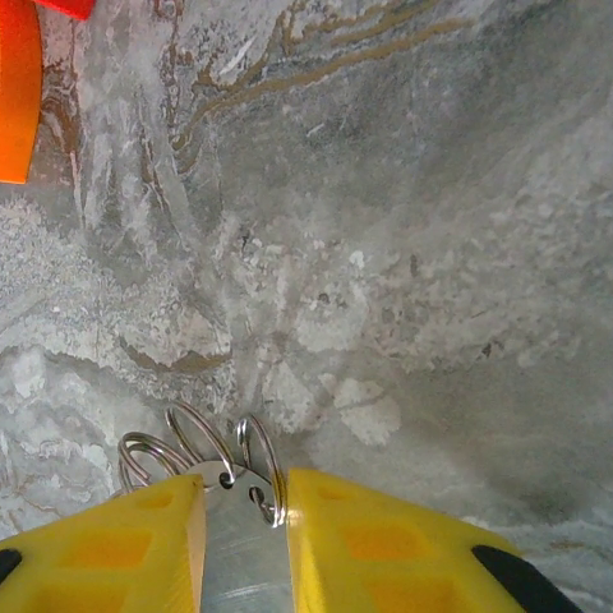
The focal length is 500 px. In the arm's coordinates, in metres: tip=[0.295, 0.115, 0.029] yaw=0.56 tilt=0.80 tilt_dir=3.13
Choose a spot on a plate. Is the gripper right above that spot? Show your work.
Plate: at (242, 562)
Spot straight below the gripper: (290, 473)
Gap right in the picture: about -0.015 m
Gap up in the picture: about -0.025 m
Picture right, in the arm's axes = (cos(yaw), sin(yaw)) = (cos(0.56), sin(0.56)) = (0.847, 0.531)
Picture up, in the arm's axes = (-sin(yaw), cos(yaw)) = (-0.531, 0.847)
Move = gap right * picture right + gap up * picture up = -0.015 * (0.847, 0.531) + (-0.025) * (-0.531, 0.847) = (0.001, -0.029) m
Target = tip + move = (0.295, 0.115) + (0.001, -0.029) = (0.296, 0.086) m
Length of the move = sqrt(0.001^2 + (-0.029)^2) = 0.029 m
Lined up (within 0.02 m)? 0.029 >= 0.02, so no
